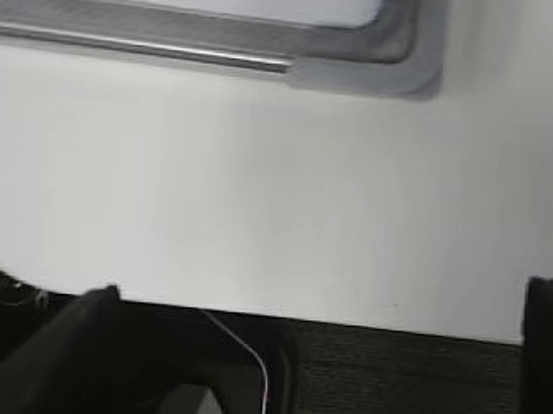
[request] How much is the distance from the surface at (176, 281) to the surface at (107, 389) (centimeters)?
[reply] Just about 15.8 centimeters.
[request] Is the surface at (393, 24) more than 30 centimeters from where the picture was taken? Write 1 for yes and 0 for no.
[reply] 0
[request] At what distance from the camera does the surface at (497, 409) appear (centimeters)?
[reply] Approximately 105.6 centimeters.
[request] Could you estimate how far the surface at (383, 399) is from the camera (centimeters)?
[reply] Approximately 106.4 centimeters.
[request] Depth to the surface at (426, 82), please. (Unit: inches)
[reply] 10.1 inches.
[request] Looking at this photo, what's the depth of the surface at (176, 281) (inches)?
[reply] 10.5 inches.
